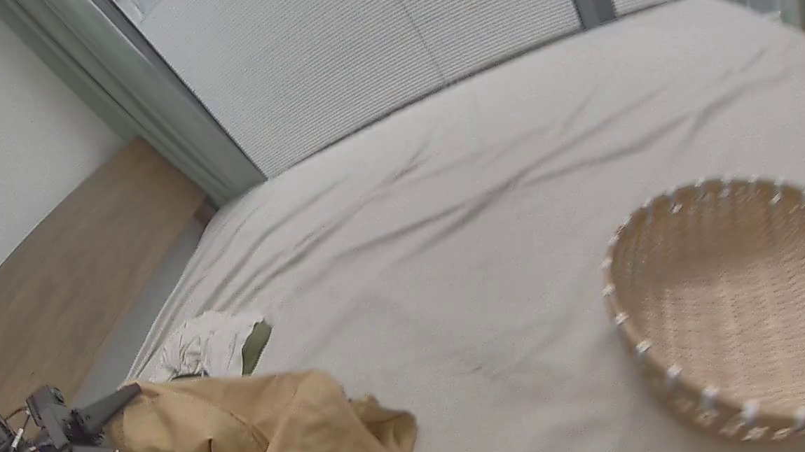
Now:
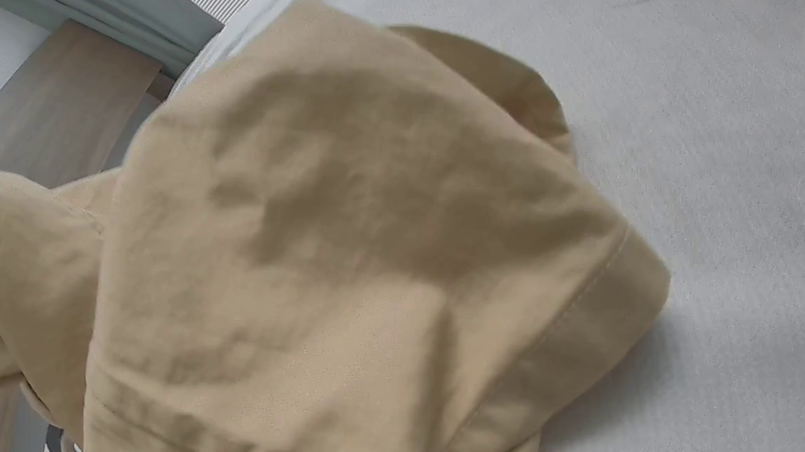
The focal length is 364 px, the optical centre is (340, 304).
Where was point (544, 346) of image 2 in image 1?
out of view
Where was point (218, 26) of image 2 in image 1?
[258, 177]
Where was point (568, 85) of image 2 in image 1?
[422, 406]
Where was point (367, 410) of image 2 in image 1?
out of view
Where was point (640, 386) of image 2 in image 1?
out of view
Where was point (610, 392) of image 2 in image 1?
out of view
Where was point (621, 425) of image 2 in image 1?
out of view
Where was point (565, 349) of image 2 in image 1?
out of view
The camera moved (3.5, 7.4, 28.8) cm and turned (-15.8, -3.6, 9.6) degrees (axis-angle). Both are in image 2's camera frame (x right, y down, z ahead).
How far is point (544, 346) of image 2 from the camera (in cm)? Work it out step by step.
Same point in image 1: out of view, so can't triangulate
Depth ≈ 7.3 cm
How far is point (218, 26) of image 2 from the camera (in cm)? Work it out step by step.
Same point in image 1: (258, 177)
Lens distortion: too large to triangulate
Depth ≈ 96.9 cm
